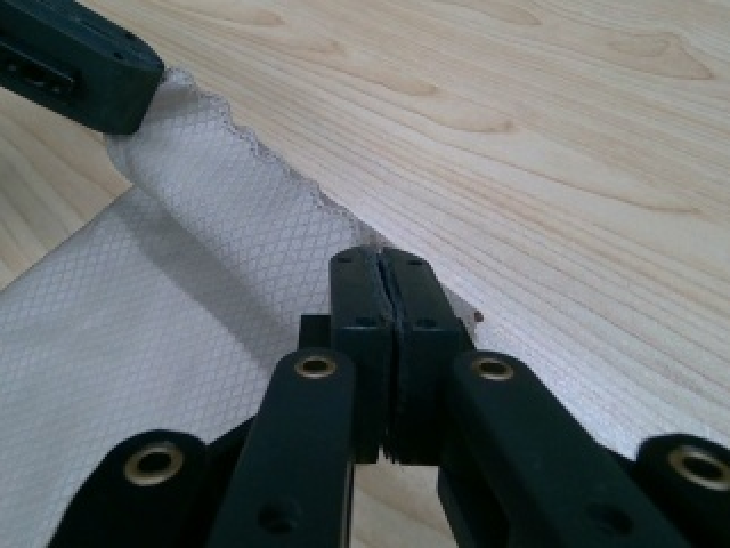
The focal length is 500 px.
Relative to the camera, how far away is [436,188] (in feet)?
0.565

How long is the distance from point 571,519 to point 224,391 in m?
0.097

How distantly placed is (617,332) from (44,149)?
21.9 cm

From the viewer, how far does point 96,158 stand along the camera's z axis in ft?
0.622

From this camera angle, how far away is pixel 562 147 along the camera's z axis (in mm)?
178

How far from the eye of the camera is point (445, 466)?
3.03 inches

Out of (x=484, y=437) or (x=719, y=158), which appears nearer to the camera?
(x=484, y=437)

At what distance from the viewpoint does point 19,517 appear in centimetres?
12.5

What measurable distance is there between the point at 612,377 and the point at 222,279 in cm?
11.5

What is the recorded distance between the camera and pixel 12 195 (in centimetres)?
18.3

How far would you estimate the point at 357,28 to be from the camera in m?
0.218

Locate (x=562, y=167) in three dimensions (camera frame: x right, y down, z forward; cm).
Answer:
(6.7, -3.6, 17.3)

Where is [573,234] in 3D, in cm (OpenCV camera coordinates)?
(6.5, -1.3, 16.0)

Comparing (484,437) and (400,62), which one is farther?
(400,62)

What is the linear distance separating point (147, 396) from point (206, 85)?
136 mm

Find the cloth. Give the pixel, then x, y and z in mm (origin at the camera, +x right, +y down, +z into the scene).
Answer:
[195, 215], at (-46, -16, 131)

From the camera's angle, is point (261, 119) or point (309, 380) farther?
point (261, 119)

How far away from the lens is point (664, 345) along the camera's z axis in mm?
141
